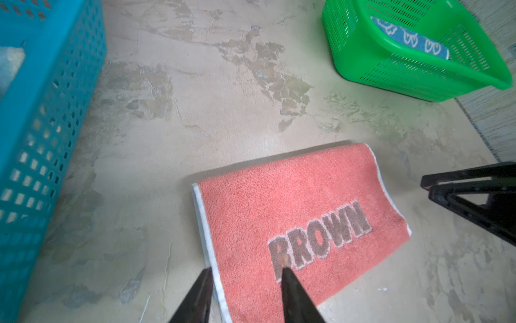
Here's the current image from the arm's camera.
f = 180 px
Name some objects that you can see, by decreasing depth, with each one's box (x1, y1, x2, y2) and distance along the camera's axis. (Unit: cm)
blue patterned cloth: [371, 16, 450, 60], 37.8 cm
green plastic basket: [322, 0, 512, 101], 29.5 cm
red towel: [194, 144, 410, 323], 22.9 cm

